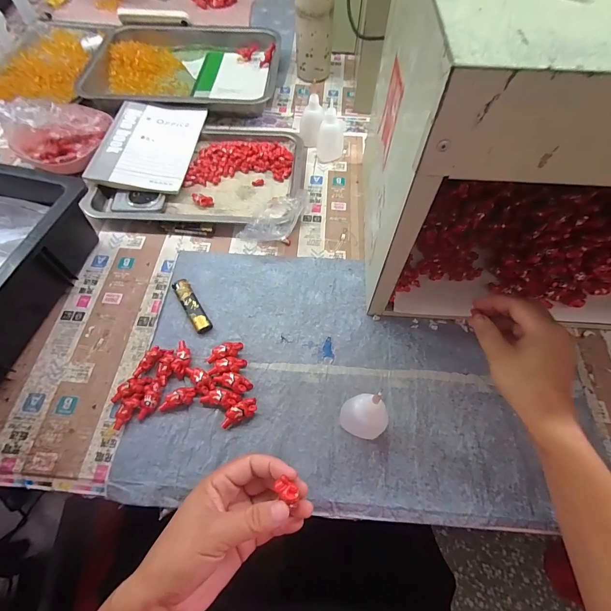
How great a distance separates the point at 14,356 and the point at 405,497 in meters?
0.45

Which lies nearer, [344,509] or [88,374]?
[344,509]

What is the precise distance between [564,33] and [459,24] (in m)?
0.06

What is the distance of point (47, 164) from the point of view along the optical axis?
0.50 meters

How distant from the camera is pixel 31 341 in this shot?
40.1cm

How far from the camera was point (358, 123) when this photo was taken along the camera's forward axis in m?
0.61

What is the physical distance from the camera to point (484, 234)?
0.46 meters

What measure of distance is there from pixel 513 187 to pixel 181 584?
58.2 cm

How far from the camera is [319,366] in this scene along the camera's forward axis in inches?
15.31

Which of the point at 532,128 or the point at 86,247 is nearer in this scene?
the point at 532,128

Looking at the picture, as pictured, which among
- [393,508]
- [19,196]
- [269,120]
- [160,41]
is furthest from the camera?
[160,41]

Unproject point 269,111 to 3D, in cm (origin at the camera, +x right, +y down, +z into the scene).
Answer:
(-6.7, -35.7, 61.6)

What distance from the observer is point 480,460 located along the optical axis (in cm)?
34.1

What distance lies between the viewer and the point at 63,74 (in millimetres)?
637

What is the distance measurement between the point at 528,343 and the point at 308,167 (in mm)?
415

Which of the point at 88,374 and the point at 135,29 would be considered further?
the point at 135,29

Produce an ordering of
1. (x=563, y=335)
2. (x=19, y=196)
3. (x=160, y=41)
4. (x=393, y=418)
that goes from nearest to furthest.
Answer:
(x=563, y=335) → (x=393, y=418) → (x=19, y=196) → (x=160, y=41)

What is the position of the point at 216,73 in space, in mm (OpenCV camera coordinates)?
(-177, -462, 666)

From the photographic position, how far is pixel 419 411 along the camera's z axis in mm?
365

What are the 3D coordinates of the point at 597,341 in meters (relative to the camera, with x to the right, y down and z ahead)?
(0.356, 0.044, 0.408)

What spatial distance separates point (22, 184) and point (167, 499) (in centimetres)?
41.8

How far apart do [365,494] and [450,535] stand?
77.7 centimetres

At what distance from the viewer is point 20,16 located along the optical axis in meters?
0.73
